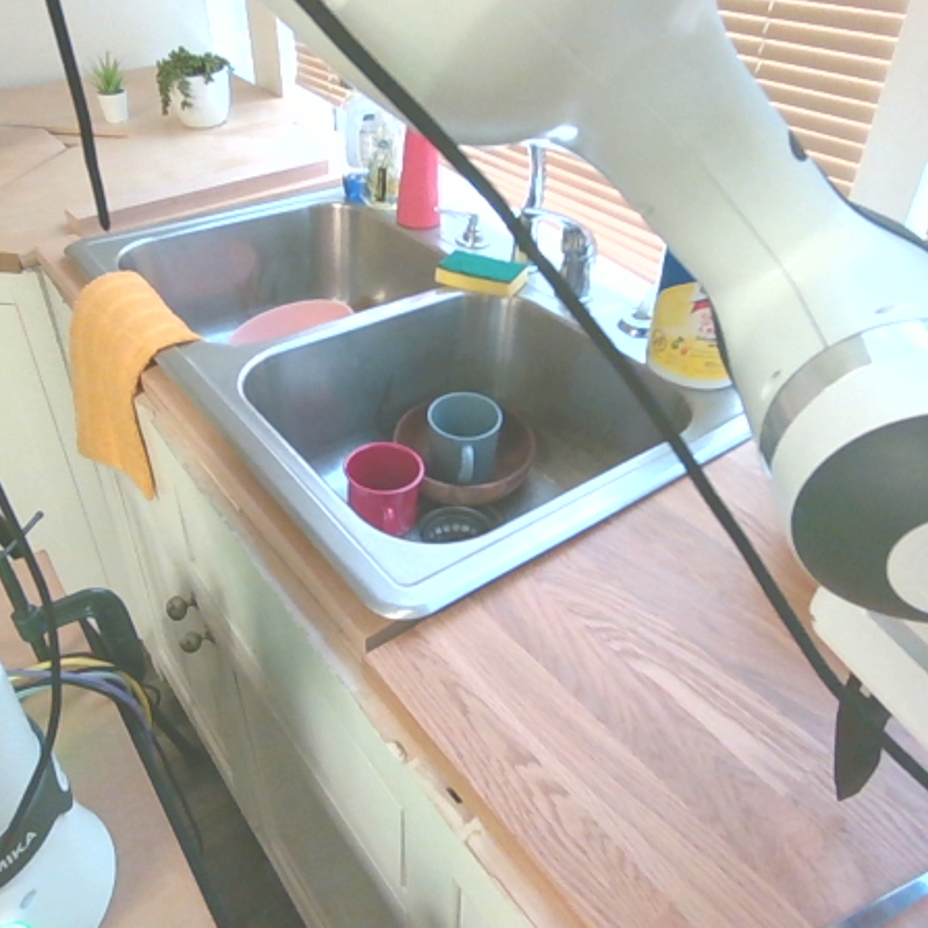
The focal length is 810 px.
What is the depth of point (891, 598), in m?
0.254
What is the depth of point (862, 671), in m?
0.411
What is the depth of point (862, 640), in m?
0.407
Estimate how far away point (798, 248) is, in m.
0.323
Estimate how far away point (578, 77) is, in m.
0.201
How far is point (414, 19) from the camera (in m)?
0.180
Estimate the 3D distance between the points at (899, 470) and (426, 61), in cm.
17.7
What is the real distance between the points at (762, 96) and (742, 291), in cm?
7.7
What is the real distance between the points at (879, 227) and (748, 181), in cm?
6.6
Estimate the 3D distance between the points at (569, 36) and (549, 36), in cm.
0.5
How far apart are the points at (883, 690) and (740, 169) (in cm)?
26.9
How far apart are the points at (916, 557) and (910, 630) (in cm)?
16.7
